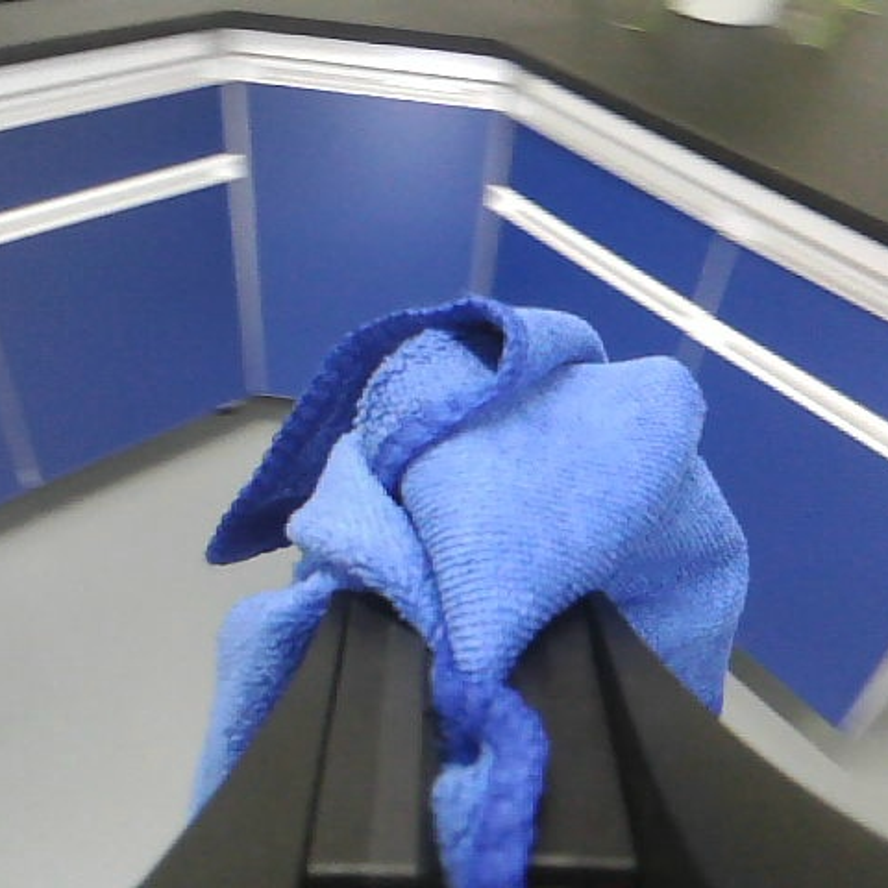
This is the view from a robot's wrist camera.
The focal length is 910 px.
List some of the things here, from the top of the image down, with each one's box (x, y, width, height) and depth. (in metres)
blue cabinet: [250, 87, 244, 309]; 1.350 m
blue cabinet: [509, 128, 205, 168]; 1.147 m
blue cabinet: [490, 222, 193, 139]; 1.349 m

